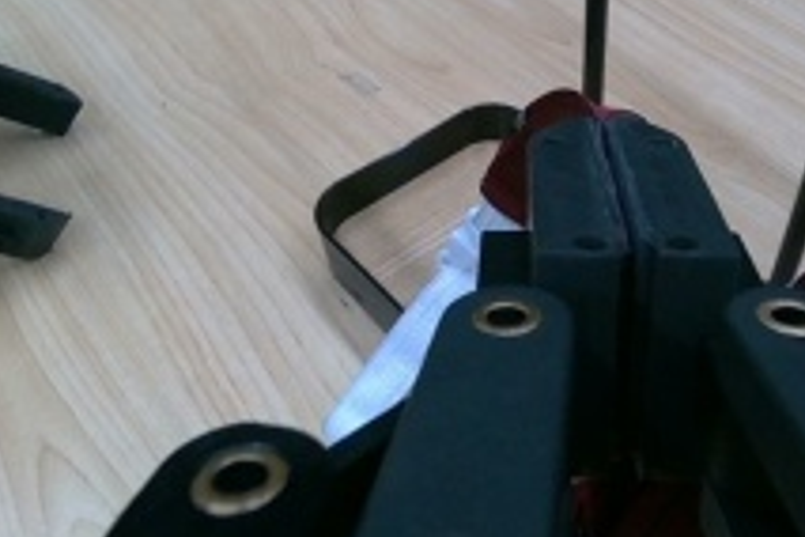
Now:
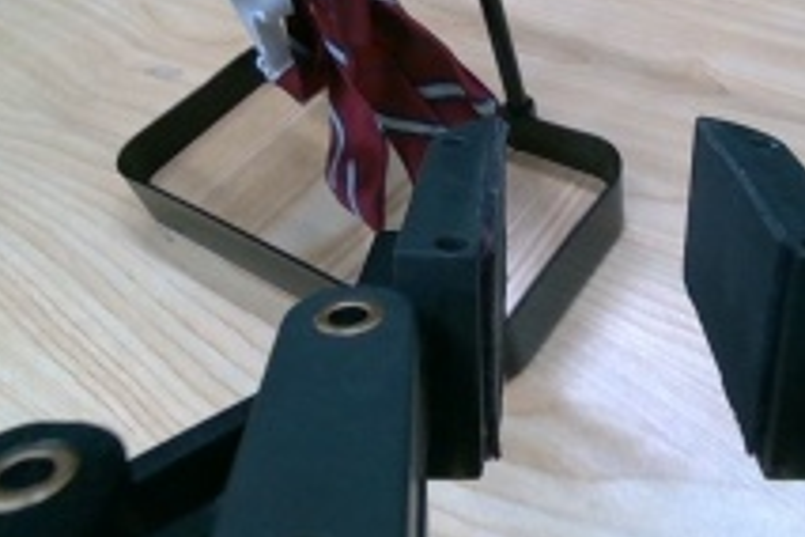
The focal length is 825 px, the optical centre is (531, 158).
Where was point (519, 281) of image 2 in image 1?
hidden
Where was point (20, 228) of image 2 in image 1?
[186, 232]
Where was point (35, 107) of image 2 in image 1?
[219, 81]
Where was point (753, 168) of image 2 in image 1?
on the gripper
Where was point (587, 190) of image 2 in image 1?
out of view
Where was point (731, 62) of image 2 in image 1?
out of view
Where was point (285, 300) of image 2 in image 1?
hidden
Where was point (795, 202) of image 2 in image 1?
on the gripper
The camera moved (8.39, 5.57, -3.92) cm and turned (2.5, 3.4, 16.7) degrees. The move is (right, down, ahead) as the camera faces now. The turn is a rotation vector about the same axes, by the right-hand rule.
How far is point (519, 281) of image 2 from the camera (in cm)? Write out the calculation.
Same point in image 1: hidden, so can't triangulate
Estimated depth ≈ 28.7 cm
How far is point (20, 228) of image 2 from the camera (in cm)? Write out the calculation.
Same point in image 1: (186, 232)
Lens distortion: small
Corrected for the turn = (186, 232) rotated by (-2.5, -3.4, -16.7) degrees = (168, 377)
Parallax in y = 377 − 228 = 149 px
Pixels from centre = 377 − 158 = 219 px
Depth = (focal length × move down − pixels from centre × move ahead) ÷ parallax = (825 × 5.57 − 219 × (-3.92)) ÷ 149 = (4595.25 − (-858.48)) ÷ 149 = 5453.73 ÷ 149 = 36.6 cm
